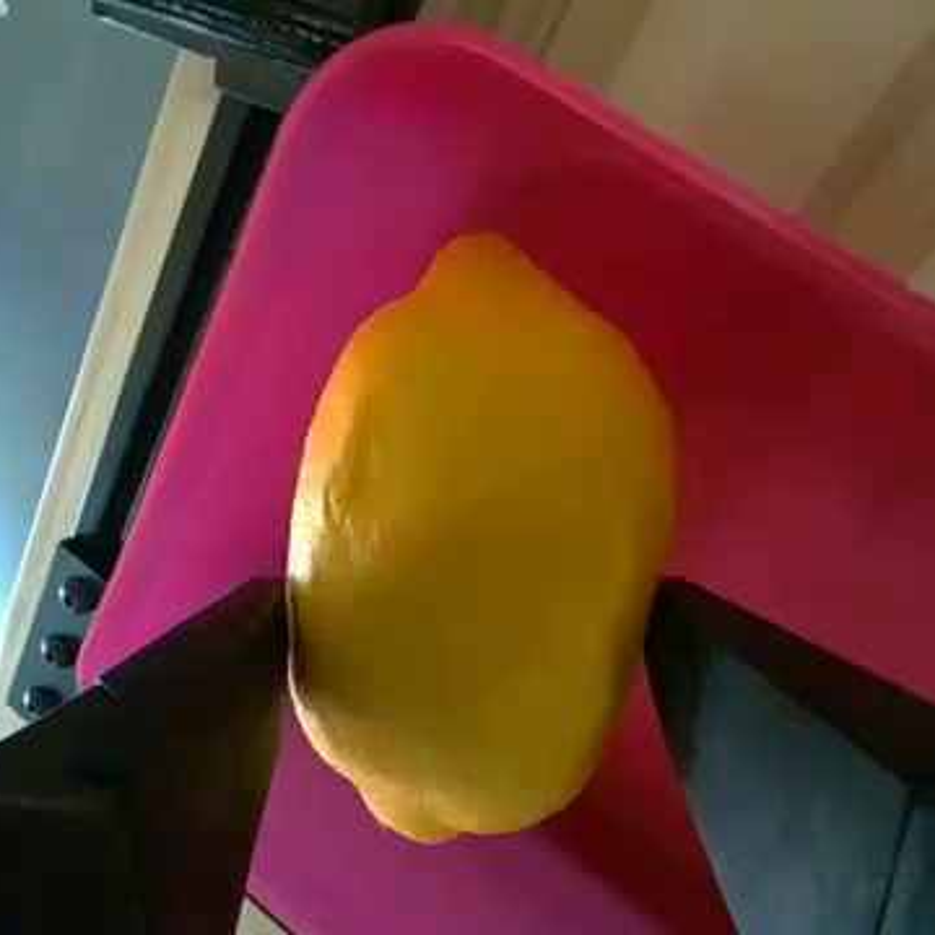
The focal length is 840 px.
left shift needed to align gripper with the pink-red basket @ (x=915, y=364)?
No
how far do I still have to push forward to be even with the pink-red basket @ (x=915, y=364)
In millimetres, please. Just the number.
15
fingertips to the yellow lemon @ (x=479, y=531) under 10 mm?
No
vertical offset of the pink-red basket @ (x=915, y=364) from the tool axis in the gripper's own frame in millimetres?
up 31
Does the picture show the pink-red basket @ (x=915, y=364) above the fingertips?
Yes
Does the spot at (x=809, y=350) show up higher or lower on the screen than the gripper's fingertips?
Higher
